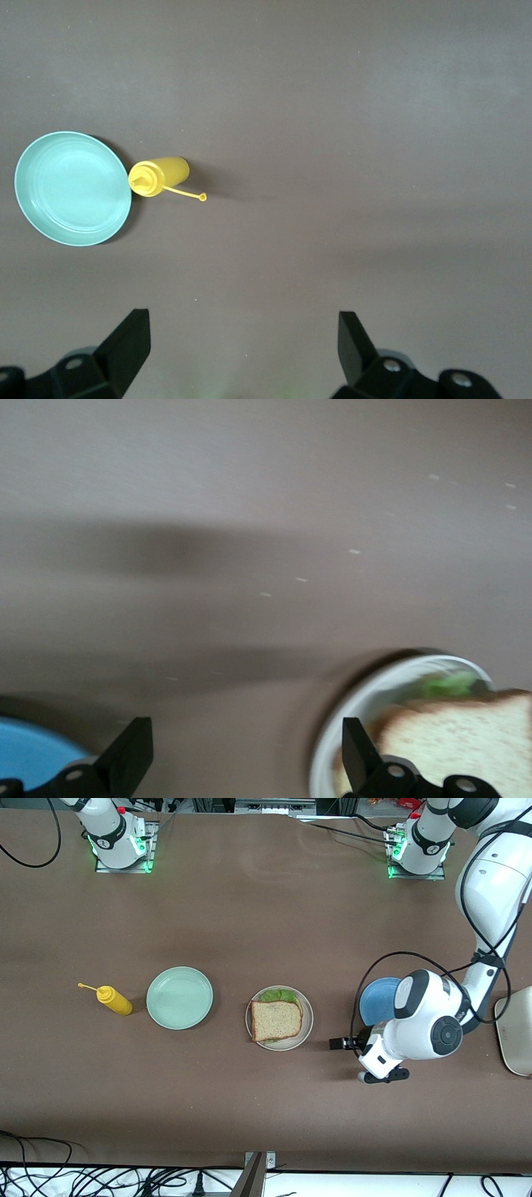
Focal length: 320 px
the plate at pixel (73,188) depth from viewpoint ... 56 centimetres
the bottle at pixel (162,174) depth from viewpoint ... 43 centimetres
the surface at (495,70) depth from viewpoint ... 52 centimetres
